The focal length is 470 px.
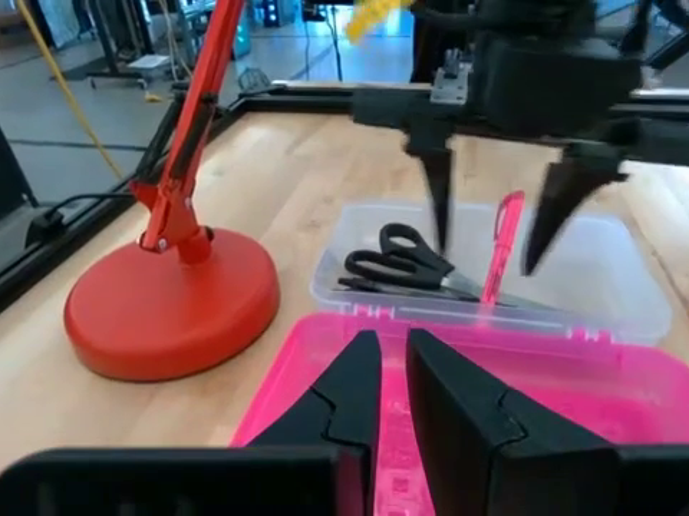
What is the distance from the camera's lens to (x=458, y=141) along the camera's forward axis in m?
0.59

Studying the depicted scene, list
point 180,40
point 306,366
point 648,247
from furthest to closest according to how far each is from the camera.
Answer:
point 180,40, point 648,247, point 306,366

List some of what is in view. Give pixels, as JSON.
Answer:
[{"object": "pink pen", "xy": [501, 247]}]

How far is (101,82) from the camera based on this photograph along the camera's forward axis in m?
4.13

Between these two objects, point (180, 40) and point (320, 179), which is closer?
point (320, 179)

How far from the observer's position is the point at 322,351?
29.3 cm

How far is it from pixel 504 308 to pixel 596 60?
146 millimetres

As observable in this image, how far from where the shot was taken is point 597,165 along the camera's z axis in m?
0.24

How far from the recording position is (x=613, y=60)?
0.18 m

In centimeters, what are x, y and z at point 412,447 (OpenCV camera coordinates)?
(3.5, 9.8, 23.8)

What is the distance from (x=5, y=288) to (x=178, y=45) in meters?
4.13

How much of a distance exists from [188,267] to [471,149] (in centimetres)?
37.6

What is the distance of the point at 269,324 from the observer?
323mm

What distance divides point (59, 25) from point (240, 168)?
5490 mm

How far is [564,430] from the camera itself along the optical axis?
6.1cm

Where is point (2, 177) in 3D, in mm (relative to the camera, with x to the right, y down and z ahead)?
(-1654, -391, 2230)

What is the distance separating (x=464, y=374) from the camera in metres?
0.08

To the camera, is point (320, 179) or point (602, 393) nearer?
point (602, 393)
